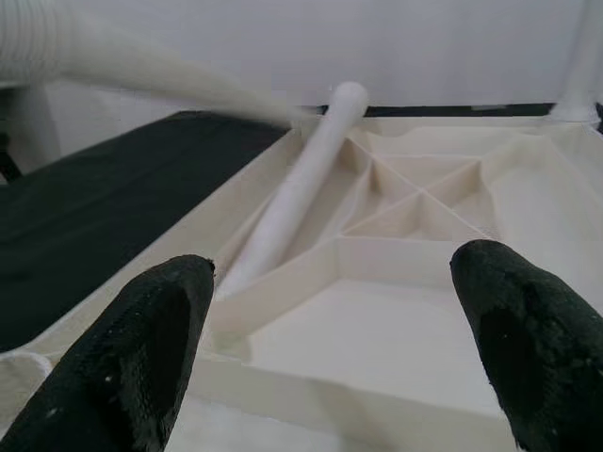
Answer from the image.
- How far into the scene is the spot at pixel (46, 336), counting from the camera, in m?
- Looks like 0.17 metres.
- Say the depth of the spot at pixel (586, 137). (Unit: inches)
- 14 inches from the camera.
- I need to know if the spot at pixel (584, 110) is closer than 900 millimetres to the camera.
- Yes.
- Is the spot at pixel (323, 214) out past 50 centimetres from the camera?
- No.
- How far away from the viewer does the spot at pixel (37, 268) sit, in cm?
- About 31 centimetres.
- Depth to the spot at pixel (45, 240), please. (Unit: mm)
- Estimated at 356 millimetres.
